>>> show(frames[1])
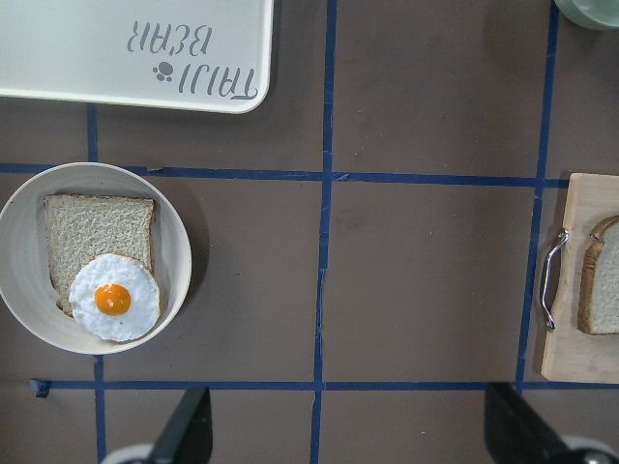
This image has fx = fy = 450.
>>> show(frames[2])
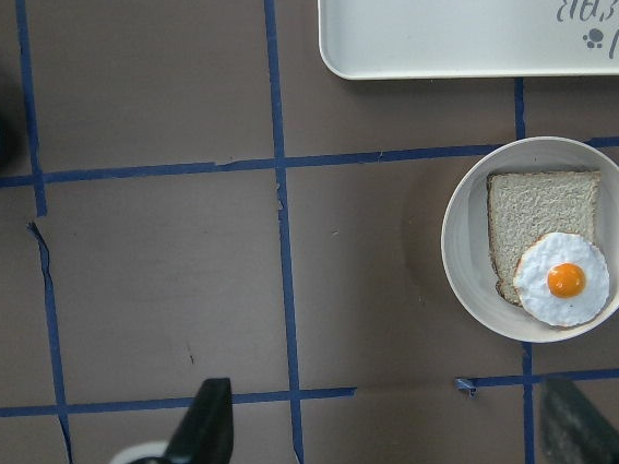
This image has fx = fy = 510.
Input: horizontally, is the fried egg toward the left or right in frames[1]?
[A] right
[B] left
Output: [B]
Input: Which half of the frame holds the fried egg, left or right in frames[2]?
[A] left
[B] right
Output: [B]
